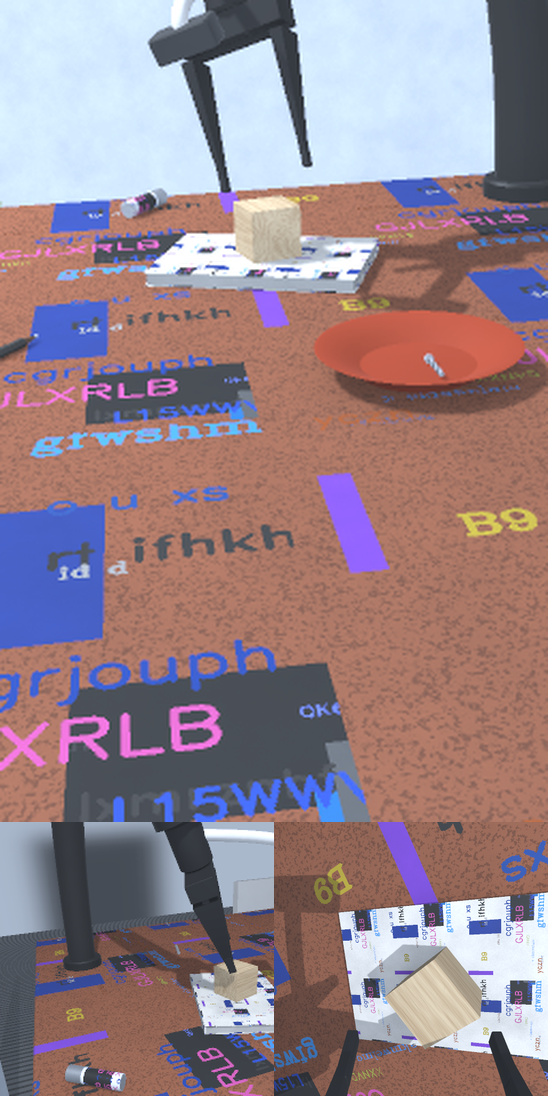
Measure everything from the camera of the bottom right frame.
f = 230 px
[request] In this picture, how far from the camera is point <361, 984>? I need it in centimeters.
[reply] 22.3 centimeters
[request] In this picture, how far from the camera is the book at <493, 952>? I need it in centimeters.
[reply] 17.8 centimeters
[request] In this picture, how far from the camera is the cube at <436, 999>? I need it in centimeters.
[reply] 15.1 centimeters
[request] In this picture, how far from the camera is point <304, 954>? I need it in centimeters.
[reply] 25.3 centimeters
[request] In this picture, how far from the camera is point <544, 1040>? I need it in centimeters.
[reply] 18.1 centimeters
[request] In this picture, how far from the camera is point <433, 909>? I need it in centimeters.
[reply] 18.5 centimeters
